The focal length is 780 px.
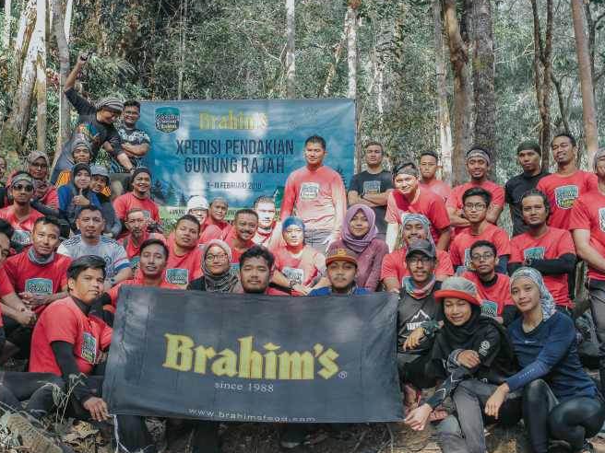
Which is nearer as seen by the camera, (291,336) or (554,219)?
(291,336)

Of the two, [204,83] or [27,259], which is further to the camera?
[204,83]

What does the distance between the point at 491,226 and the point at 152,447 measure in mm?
3551

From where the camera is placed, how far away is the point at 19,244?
7005mm

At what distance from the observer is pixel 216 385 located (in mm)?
5880

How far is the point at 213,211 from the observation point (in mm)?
8353

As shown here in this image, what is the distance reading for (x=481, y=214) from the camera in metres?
7.02

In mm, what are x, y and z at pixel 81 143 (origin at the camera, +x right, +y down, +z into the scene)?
(-2521, -954, 8737)

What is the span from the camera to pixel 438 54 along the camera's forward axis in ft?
44.3

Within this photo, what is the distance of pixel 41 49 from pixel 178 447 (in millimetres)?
9703

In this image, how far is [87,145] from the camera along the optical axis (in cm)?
874

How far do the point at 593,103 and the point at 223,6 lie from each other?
12.9 m

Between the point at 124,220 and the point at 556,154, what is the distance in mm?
4430

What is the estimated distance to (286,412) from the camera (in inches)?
227

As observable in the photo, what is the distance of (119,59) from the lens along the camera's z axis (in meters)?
18.1

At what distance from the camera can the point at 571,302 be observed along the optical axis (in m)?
6.65

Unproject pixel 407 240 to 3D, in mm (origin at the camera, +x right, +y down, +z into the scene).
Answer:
(940, 131, 7093)

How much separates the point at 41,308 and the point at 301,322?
2.25 m

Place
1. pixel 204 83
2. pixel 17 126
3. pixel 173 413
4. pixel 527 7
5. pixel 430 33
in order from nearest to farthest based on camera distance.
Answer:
pixel 173 413 < pixel 17 126 < pixel 204 83 < pixel 430 33 < pixel 527 7

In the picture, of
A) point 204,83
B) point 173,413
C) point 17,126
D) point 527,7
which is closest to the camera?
point 173,413

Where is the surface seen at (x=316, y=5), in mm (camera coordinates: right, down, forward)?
(424, -6830, 24345)

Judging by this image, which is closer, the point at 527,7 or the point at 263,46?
the point at 263,46

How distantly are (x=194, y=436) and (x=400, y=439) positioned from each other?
161 cm
